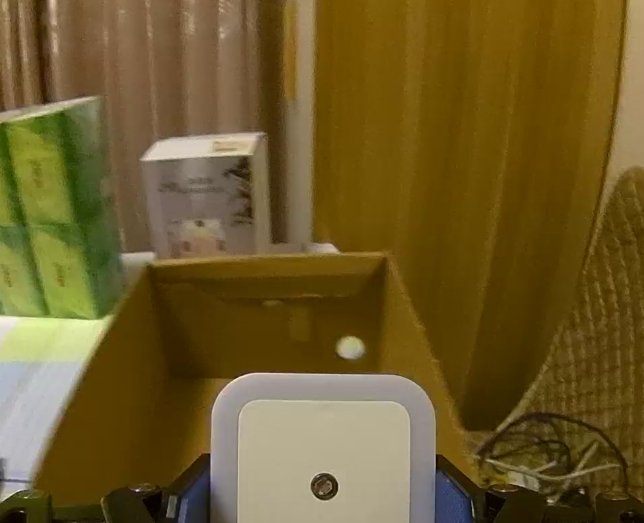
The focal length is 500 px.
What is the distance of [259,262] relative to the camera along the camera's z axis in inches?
16.61

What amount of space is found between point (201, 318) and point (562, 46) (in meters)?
0.67

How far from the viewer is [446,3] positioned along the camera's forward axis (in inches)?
25.34

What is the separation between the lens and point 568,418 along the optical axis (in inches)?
27.47

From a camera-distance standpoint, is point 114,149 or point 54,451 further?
point 114,149

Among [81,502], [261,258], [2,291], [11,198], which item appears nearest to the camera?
[81,502]

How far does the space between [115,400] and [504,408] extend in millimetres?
869

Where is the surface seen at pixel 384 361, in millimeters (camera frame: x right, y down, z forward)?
(57, 91, 452)

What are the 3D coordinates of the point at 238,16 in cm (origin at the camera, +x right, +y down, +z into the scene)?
(-23.2, -71.1, 131.3)

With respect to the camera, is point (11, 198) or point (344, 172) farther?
point (344, 172)

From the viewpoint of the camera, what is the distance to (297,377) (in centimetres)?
12.6

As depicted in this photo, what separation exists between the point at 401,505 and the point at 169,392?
37.8 cm

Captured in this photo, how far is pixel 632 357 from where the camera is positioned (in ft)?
1.98

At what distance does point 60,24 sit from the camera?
125.5 centimetres

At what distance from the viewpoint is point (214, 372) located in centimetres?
46.8

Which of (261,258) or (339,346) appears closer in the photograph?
(261,258)

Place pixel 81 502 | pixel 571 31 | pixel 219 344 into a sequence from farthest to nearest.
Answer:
pixel 571 31 → pixel 219 344 → pixel 81 502

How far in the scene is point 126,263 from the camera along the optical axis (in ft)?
2.30

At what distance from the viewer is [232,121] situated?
1.44 meters

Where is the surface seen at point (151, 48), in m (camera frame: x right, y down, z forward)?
(-0.493, -0.647, 1.346)

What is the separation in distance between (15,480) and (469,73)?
2.463 ft

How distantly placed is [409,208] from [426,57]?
0.24m

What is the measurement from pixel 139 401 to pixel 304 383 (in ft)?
0.96
